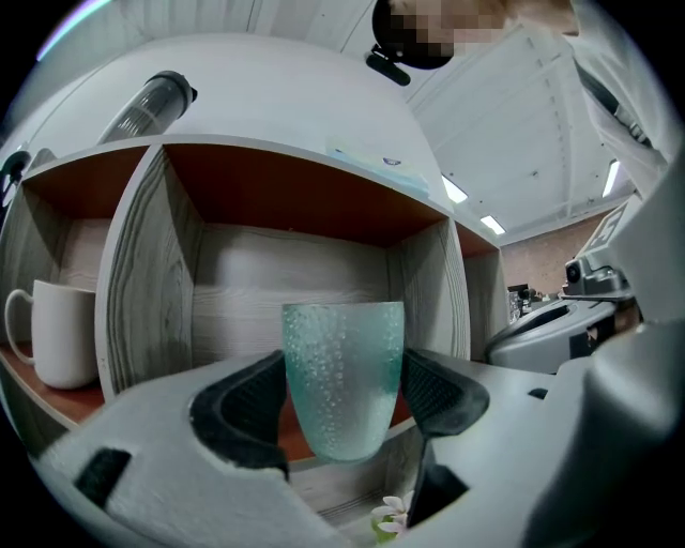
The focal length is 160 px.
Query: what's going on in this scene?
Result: a gripper with black fingertips is holding a translucent greenish cup in front of a shelf with wood-grain dividers. a white mug sits in the compartment on the left, and some pinkish-white flowers show near the bottom. part of a person, with the face blurred out, is visible at the top, under a white ceiling with bright lights.
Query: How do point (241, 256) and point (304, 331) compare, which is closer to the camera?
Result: point (304, 331)
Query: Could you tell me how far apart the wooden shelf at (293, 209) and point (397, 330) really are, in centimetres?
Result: 16.0
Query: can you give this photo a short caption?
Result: a gripper holds a bumpy, see-through teal cup in front of a shelf unit.
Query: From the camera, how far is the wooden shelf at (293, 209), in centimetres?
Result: 16.9
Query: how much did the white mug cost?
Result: i can't tell what the mug cost from a photo.
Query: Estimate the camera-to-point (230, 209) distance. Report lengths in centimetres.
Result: 15.5
